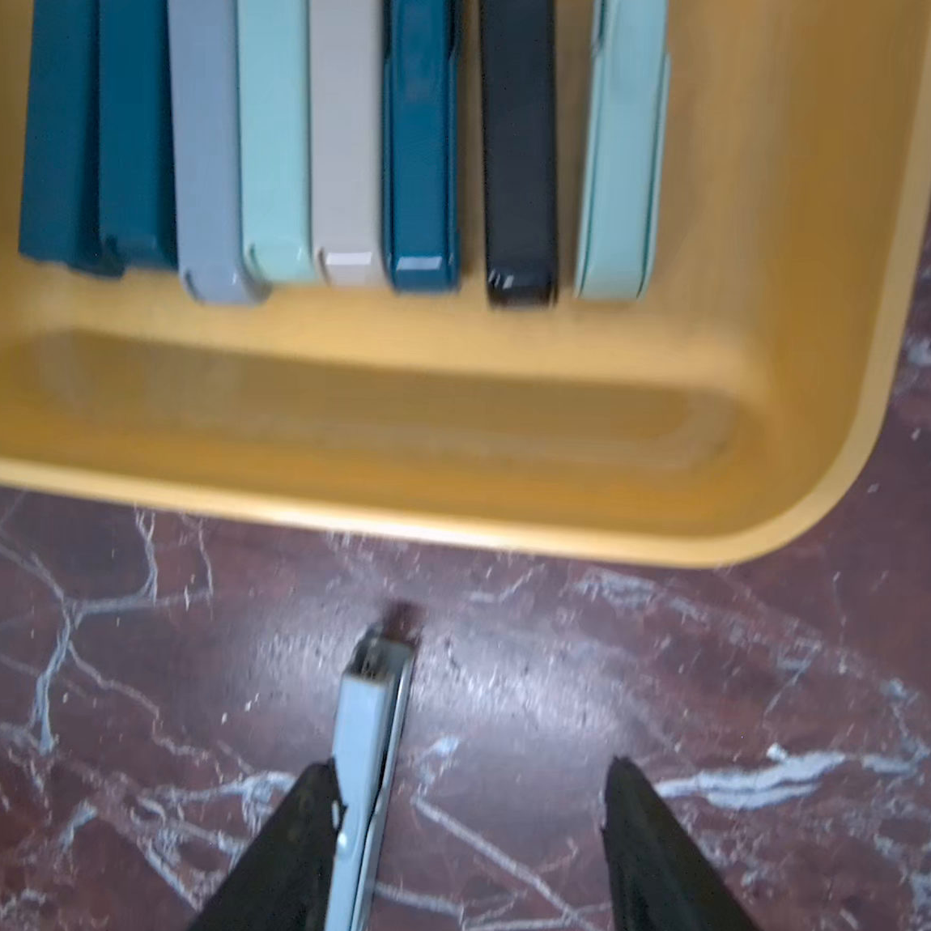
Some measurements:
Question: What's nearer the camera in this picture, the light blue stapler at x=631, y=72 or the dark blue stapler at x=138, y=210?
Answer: The nearer one is the light blue stapler.

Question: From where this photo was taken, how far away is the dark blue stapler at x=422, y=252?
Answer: It's roughly 7.9 inches from the lens.

